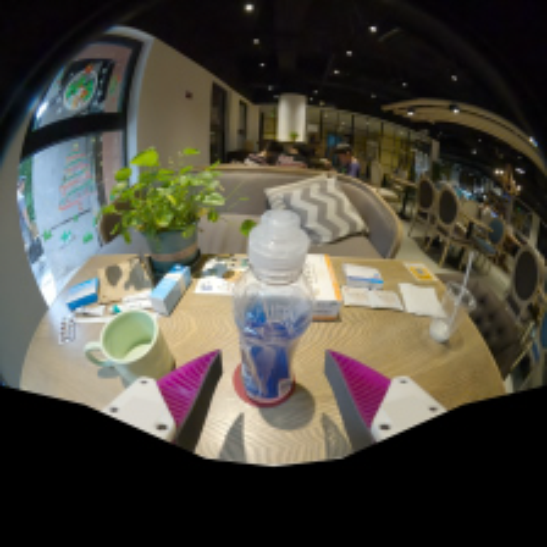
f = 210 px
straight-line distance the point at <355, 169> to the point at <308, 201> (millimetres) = 1569
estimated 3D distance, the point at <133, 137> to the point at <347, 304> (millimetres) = 1939
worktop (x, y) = <311, 440>
